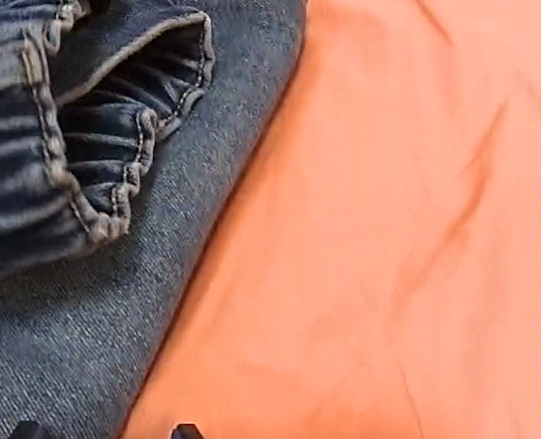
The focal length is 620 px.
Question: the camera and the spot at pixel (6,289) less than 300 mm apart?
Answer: yep

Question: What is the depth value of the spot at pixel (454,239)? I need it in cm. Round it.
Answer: 19 cm

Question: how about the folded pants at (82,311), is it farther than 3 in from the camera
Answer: yep

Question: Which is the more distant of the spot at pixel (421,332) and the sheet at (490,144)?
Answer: the sheet at (490,144)

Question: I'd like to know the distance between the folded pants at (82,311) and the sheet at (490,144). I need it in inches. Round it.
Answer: 6 in

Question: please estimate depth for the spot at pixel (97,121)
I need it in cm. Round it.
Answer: 16 cm

